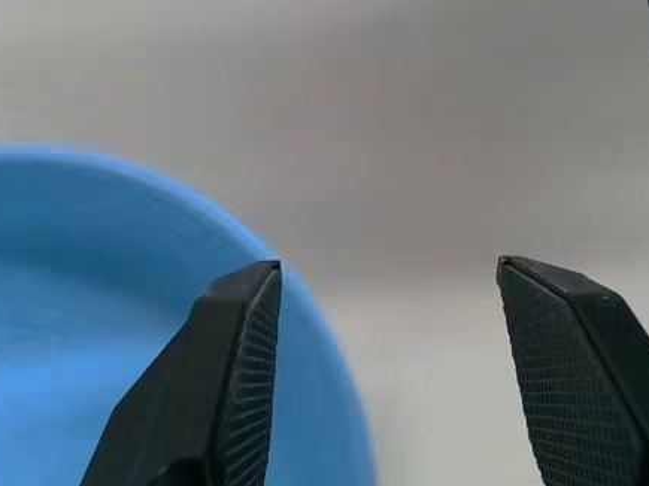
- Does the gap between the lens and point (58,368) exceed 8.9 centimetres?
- Yes
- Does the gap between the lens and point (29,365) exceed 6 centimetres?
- Yes
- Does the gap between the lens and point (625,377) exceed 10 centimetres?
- No
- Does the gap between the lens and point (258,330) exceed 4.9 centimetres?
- Yes
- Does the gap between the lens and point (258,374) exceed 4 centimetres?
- Yes
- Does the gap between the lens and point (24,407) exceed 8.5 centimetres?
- Yes
